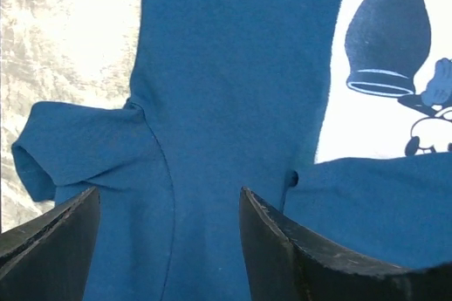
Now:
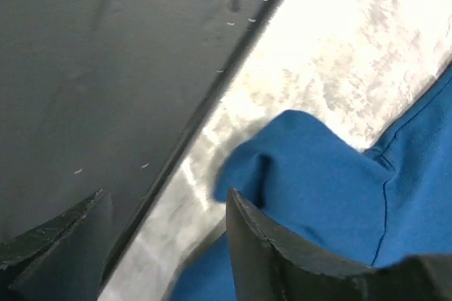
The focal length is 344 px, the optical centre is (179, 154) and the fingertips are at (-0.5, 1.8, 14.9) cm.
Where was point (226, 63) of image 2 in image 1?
out of view
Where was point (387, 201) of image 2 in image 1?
[154, 132]
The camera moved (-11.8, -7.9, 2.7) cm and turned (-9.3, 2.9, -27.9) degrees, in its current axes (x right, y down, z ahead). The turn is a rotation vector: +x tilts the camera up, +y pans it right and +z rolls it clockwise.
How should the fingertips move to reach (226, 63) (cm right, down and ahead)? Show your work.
In image 1: out of view, so can't triangulate
Estimated depth ≈ 17.3 cm
Right of the camera = (x - centre x) × depth / focal length = (226 - 179) × 17.3 / 344 = 2.4 cm
Down from the camera = (y - centre y) × depth / focal length = (63 - 154) × 17.3 / 344 = -4.6 cm
From the fingertips = (right, down, depth) - fingertips = (2.4, -4.6, 17.3) - (-0.5, 1.8, 14.9) = (2.9, -6.4, 2.4) cm
Would the fingertips close on that exact spot? no
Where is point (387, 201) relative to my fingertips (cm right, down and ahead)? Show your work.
In image 1: (154, 132)
Lens distortion: small
Without the rotation = (154, 132) rotated by (9.3, -2.9, 27.9) degrees = (163, 63)
Parallax in x = 163 - 387 = -224 px
Pixels from centre = 163 - 179 = -16 px
Depth = (focal length × move right - pixels from centre × move ahead) / parallax = (344 × (-11.8) - (-16) × 2.7) / (-224) = (-4059.2 - (-43.2)) / (-224) = -4016 / (-224) = 17.9 cm
Right of the camera ≈ 11.0 cm
Down from the camera ≈ 2.5 cm
From the fingertips = (right, down, depth) - fingertips = (11.0, 2.5, 17.9) - (-0.5, 1.8, 14.9) = (11.5, 0.7, 3.0) cm
Would the fingertips close on that exact spot? no
